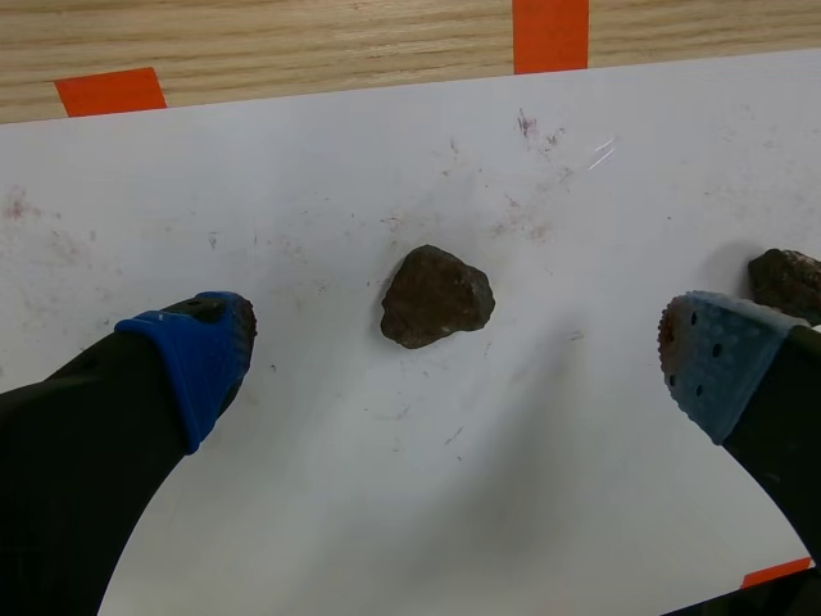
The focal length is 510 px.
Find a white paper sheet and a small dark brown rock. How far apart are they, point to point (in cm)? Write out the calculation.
White paper sheet: pixel (385, 513), depth ≈ 15.9 cm
Small dark brown rock: pixel (435, 295), depth ≈ 12.2 cm
Offset across the image ≈ 6.9 cm
Depth offset = 15.9 - 12.2 = 3.7 cm
Straight-line distance = √(offset across the image² + depth offset²) = √(6.9² + 3.7²) = 7.8 cm
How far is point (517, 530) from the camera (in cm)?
17.4
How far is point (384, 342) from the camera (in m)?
0.140
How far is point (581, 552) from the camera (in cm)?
18.5
